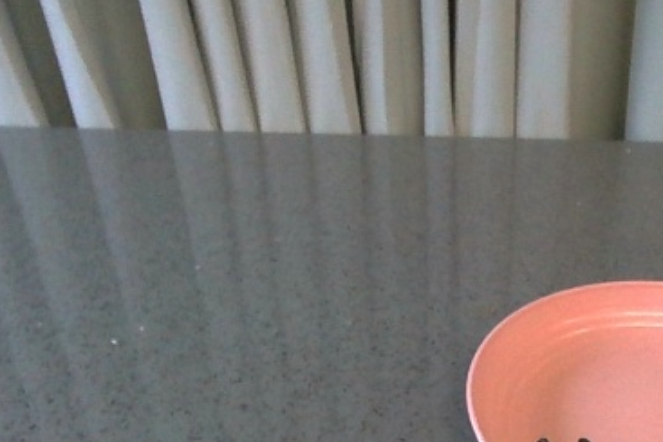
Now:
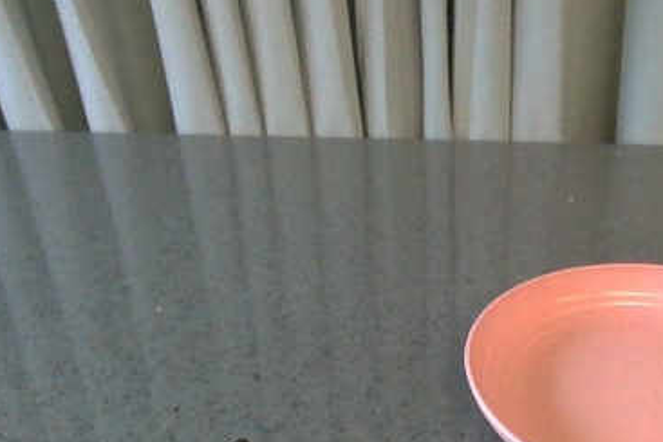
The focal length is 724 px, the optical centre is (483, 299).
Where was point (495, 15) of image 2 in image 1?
[500, 7]
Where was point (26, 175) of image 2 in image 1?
[8, 177]
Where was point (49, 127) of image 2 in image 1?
[34, 122]
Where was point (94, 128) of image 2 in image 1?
[81, 124]
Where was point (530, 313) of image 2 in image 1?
[536, 336]
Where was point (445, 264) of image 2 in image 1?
[446, 277]
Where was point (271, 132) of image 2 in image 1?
[266, 128]
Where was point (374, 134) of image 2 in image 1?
[373, 130]
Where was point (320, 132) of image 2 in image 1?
[316, 128]
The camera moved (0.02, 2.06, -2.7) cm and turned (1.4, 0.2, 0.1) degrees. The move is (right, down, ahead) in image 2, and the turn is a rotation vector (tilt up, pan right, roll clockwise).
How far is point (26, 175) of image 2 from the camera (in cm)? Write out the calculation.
In image 1: (8, 177)
Lens distortion: too large to triangulate
Depth by eye ~ 61.6 cm
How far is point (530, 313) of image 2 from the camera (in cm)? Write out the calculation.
In image 1: (536, 336)
Lens distortion: small
With the camera's turn undone = (536, 336) rotated by (-1.4, -0.2, -0.1) degrees = (534, 354)
Shift in y = 354 - 313 = 41 px
Pixels from centre = 354 - 299 = 55 px
Depth = (focal length * move down - pixels from centre * move ahead) / shift = (724 * 2.06 - 55 * (-2.7)) / 41 = (1491.44 - (-148.5)) / 41 = 1639.94 / 41 = 40.0 cm
